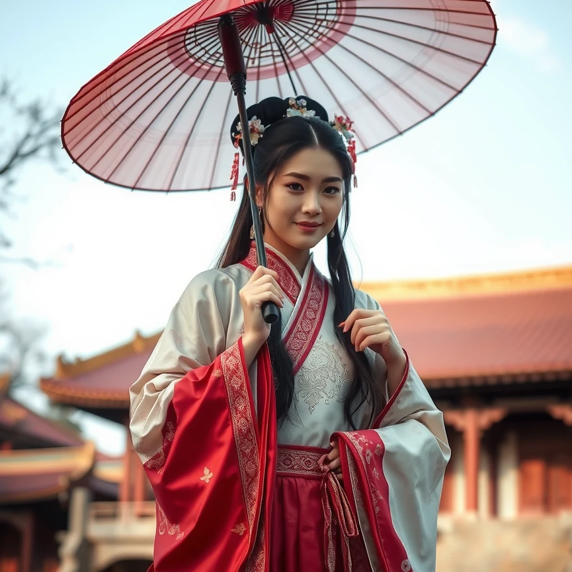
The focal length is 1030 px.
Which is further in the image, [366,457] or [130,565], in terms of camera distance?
[130,565]

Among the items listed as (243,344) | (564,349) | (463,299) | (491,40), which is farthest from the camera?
(463,299)

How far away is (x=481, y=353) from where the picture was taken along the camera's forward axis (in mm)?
16047

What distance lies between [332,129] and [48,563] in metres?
20.9

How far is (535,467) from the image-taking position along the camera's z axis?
16.1 meters

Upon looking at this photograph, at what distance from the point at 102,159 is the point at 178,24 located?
62 cm

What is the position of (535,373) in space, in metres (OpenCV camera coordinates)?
(3.62, 1.28, 14.84)

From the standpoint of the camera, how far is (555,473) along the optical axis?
1594 cm

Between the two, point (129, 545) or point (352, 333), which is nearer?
point (352, 333)

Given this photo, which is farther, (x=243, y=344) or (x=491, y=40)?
(x=491, y=40)

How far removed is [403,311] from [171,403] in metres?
17.0

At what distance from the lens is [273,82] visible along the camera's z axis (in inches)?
120

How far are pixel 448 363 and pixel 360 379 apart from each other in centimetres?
1345

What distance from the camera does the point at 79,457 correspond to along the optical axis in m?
21.1

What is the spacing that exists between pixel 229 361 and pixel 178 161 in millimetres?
858

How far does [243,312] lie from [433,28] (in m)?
0.99

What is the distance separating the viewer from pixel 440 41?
2.87 m

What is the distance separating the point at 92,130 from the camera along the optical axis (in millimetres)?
2780

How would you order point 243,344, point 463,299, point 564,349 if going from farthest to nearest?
point 463,299 → point 564,349 → point 243,344

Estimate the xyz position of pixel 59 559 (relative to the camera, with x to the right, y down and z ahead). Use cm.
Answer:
(-494, 594, 2233)

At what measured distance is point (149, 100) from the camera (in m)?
2.81

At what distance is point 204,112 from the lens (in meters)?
2.95

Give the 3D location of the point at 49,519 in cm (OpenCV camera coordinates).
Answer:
(-503, 496, 2183)
